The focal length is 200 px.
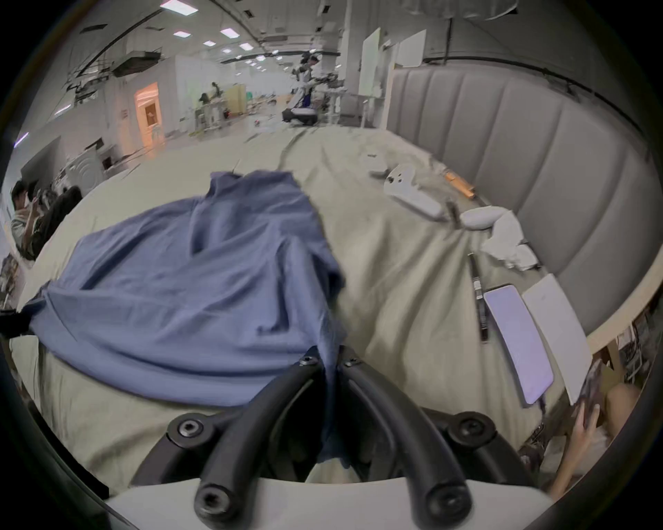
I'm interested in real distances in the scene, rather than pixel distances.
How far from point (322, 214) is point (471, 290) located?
0.774 feet

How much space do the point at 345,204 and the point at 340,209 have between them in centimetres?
1.7

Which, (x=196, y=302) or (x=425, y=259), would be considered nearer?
(x=196, y=302)

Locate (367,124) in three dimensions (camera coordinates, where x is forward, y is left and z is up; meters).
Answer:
(3.406, -0.763, 2.975)

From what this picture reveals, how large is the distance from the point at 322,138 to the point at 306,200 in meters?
0.500

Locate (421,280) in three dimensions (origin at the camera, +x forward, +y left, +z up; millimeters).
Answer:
(215, -106, -18)

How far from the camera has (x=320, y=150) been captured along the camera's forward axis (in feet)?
1.656

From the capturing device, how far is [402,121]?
63.8 cm

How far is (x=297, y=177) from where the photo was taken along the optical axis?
1.219 feet

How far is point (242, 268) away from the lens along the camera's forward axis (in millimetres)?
193

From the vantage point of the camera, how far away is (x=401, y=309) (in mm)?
189

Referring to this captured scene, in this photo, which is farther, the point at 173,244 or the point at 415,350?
the point at 173,244

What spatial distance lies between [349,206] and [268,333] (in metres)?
0.233

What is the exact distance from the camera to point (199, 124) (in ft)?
12.709

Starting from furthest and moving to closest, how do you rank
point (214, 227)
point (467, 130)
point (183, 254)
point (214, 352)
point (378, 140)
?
point (378, 140) > point (467, 130) > point (214, 227) > point (183, 254) > point (214, 352)

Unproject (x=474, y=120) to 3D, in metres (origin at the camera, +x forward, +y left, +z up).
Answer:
(0.324, -0.373, 0.377)

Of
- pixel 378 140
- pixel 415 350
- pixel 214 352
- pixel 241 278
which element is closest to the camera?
pixel 214 352

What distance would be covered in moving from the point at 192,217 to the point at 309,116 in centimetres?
392.9

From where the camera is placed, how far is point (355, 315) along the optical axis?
184 millimetres

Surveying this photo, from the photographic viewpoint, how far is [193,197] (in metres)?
0.286

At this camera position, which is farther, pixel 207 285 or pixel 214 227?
pixel 214 227

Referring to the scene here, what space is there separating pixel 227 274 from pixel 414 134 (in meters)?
0.775

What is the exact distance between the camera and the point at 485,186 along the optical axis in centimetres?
36.9
